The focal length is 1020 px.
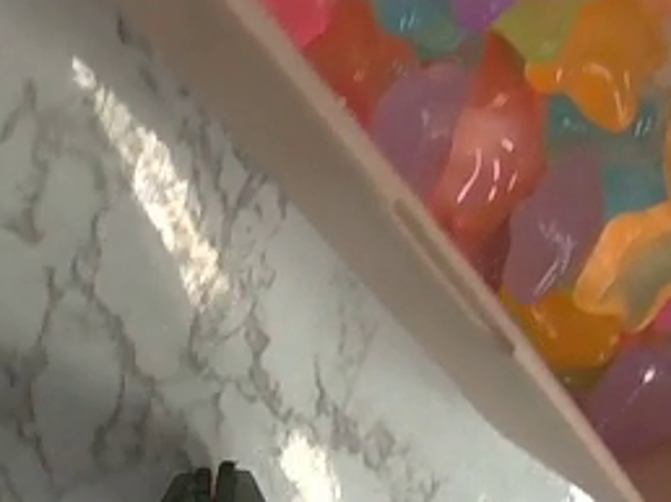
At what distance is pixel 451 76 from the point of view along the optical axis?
0.12 meters

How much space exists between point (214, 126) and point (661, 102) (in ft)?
0.20

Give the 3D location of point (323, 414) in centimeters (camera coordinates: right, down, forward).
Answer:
(-0.2, 2.5, 15.7)

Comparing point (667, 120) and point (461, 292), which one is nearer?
point (461, 292)

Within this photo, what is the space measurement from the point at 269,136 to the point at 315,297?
0.04m

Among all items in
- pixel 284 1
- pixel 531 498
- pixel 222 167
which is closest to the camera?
pixel 284 1

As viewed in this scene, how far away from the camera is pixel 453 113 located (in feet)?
0.42

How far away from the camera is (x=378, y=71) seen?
0.12m

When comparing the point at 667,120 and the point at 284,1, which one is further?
the point at 667,120

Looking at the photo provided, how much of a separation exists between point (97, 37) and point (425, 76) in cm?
3.8

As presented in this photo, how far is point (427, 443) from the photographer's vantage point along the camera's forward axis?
17.2cm

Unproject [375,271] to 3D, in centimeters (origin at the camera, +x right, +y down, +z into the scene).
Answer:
(0.5, 0.3, 13.2)

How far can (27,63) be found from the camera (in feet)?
0.38

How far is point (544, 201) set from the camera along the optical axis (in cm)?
14.1

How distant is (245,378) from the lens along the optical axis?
0.15m

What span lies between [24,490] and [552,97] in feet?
0.28

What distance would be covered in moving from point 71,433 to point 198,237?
1.24 inches

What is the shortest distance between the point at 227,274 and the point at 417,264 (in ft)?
0.12

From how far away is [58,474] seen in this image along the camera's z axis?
5.30 inches

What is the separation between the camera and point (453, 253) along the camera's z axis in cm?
10.1

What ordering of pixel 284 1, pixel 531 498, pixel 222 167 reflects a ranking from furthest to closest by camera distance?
1. pixel 531 498
2. pixel 222 167
3. pixel 284 1

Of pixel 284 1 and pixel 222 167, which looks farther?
pixel 222 167

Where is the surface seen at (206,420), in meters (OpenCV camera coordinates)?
(-0.019, 0.025, 0.145)
